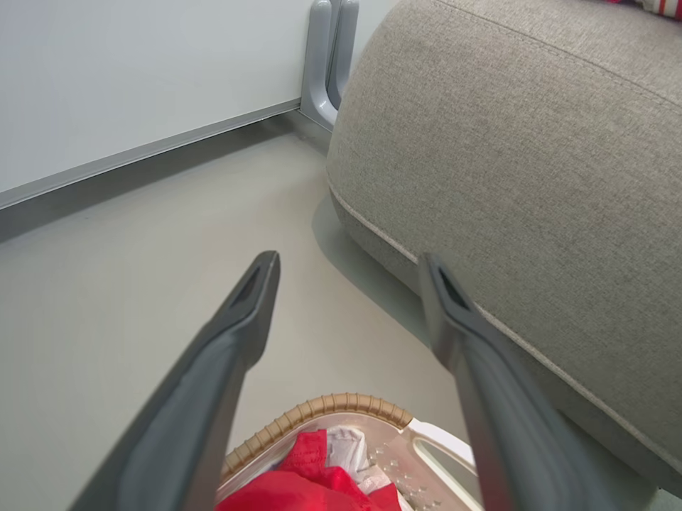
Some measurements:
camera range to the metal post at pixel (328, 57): 598 millimeters
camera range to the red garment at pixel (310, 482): 186 millimeters
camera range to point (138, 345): 362 millimeters
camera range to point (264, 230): 499 millimeters
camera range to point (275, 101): 577 millimeters
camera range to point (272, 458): 208 millimeters
